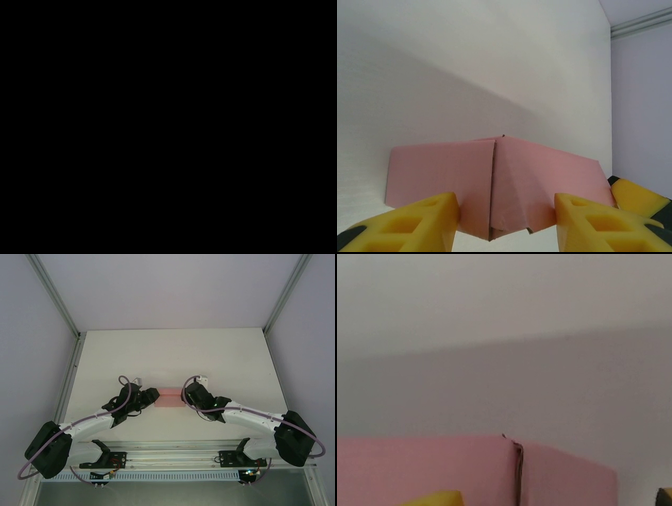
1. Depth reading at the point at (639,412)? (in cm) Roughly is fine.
19
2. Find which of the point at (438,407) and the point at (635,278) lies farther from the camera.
point at (438,407)
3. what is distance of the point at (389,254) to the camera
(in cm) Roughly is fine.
30
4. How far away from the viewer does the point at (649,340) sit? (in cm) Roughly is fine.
20
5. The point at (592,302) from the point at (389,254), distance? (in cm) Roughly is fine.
16
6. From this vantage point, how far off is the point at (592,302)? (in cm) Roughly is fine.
22
